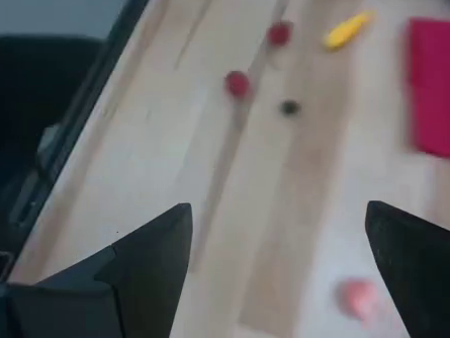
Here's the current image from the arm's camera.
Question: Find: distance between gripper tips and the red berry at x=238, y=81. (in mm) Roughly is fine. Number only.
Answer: 221

